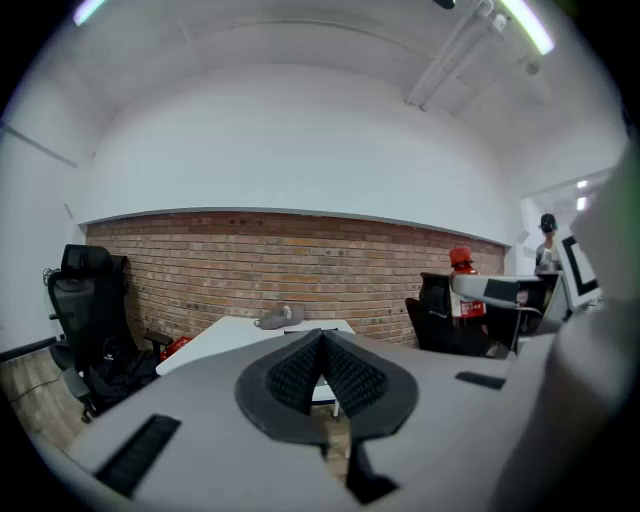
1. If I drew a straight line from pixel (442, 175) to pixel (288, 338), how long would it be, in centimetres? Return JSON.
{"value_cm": 154.1}
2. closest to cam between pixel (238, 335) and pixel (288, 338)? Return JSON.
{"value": "pixel (288, 338)"}
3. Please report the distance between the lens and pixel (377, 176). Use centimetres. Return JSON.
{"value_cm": 88.9}
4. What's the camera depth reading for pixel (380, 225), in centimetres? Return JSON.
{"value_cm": 102.6}
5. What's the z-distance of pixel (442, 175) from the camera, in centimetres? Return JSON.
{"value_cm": 96.8}
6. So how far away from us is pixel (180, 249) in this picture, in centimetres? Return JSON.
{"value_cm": 85.3}
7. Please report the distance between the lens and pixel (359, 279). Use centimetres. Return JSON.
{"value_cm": 99.1}
